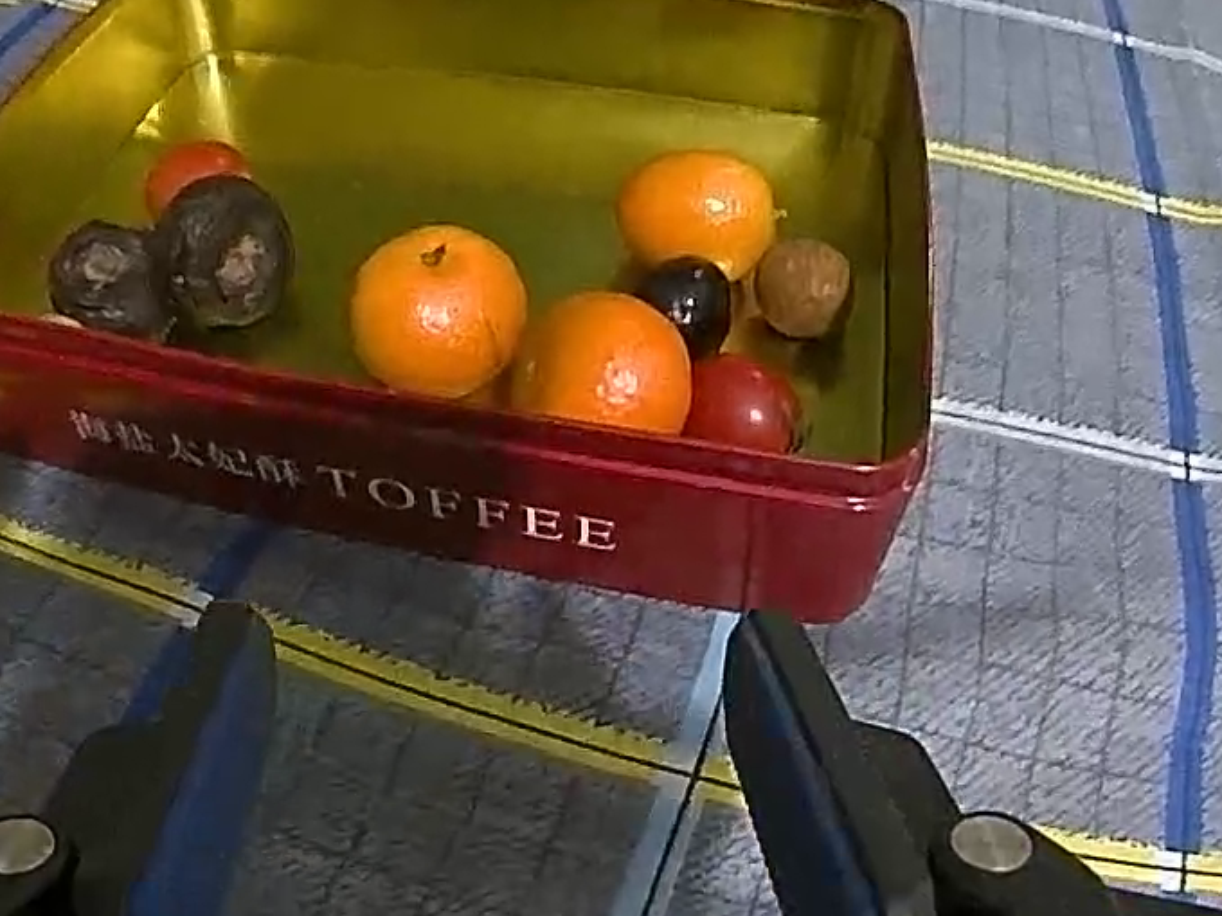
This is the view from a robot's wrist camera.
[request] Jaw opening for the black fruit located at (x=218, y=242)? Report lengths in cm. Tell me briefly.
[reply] 3.5cm wide.
